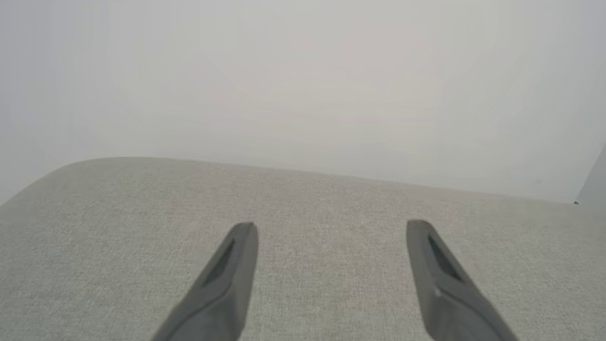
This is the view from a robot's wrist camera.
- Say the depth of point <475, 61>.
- 60.8 cm.
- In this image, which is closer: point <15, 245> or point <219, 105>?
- Point <15, 245>.
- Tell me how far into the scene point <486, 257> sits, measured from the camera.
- 34.2 cm.
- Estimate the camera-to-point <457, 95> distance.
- 63.6 cm.
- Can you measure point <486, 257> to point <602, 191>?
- 55.7 cm.
